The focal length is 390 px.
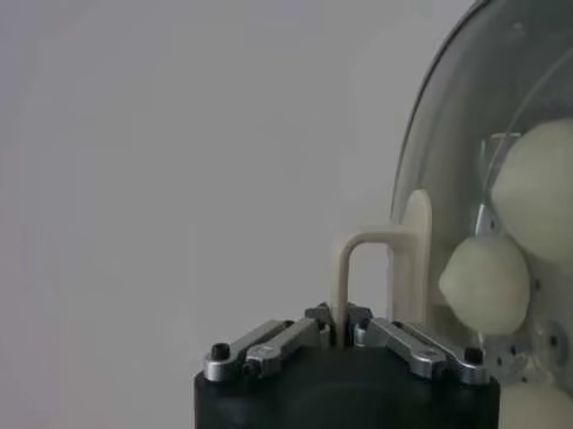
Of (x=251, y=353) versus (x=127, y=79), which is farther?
(x=127, y=79)

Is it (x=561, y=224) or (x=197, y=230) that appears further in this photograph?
(x=197, y=230)

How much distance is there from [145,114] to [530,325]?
459 millimetres

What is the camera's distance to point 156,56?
47.7cm

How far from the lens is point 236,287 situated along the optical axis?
0.508 metres

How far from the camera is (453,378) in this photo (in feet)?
0.486

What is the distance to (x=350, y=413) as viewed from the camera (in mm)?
129

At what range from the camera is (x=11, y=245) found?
50.8cm

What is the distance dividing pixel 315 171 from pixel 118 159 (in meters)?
0.244

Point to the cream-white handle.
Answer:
(413, 271)

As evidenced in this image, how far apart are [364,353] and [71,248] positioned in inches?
17.94

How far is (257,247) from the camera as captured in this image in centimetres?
50.2

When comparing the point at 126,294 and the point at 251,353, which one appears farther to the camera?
the point at 126,294

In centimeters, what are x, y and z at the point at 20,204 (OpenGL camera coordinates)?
(-32.6, 1.2, -50.2)

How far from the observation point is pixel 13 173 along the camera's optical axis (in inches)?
19.57

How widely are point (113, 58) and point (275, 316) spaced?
0.376m

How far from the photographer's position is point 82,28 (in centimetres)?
47.5

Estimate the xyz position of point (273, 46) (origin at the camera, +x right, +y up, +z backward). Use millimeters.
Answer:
(-15, 205, -471)
